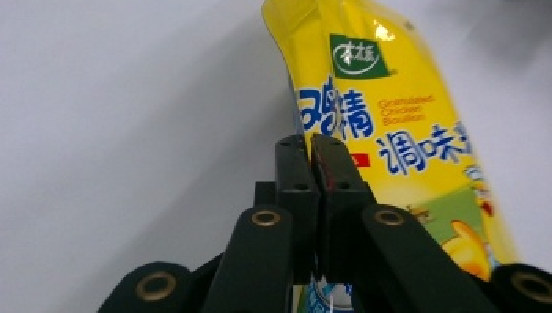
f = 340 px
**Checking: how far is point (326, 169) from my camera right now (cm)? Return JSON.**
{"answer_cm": 9.1}

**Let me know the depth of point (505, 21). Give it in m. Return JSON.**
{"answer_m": 0.228}

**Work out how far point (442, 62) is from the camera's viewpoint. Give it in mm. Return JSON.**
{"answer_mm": 204}

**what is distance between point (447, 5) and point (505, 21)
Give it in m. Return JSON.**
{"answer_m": 0.043}

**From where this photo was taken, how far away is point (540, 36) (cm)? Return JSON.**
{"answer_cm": 22.8}

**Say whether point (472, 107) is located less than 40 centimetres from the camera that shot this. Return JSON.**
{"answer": true}

